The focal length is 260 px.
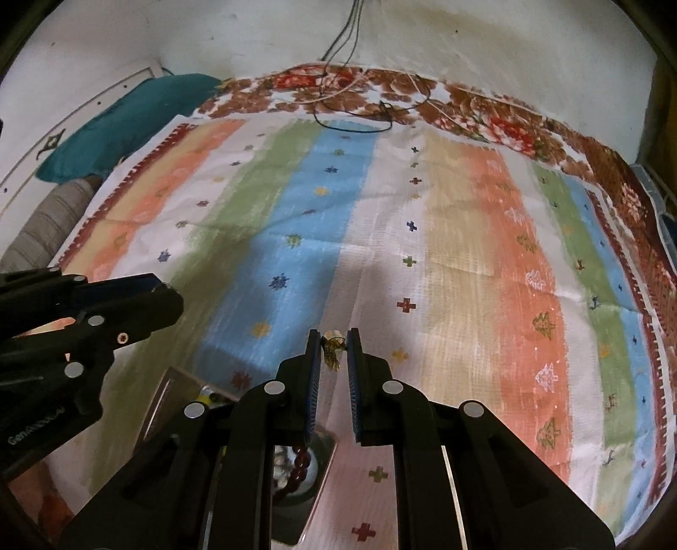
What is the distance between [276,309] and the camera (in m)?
0.269

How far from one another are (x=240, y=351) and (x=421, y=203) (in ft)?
0.991

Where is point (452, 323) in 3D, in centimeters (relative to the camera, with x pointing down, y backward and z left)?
(4.9, -25.0, -11.9)

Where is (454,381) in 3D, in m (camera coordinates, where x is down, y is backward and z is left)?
(0.100, -0.217, -0.111)

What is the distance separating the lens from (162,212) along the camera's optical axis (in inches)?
14.44

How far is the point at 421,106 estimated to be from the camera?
57.1 centimetres

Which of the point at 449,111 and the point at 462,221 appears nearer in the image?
the point at 462,221

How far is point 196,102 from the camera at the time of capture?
0.635 metres

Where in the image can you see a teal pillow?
[126,118]

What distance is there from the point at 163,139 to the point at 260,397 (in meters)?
0.806

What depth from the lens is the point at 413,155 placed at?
0.439m

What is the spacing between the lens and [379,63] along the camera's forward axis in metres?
0.629

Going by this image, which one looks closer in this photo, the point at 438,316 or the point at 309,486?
the point at 309,486

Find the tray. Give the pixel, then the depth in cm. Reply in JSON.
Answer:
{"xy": [319, 482], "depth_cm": 16.7}

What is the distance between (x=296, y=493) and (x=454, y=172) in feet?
1.696

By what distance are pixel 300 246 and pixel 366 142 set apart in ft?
0.969

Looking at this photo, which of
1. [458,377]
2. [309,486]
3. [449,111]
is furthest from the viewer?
[449,111]

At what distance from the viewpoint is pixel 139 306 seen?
0.083m

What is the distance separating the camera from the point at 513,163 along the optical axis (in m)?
0.458
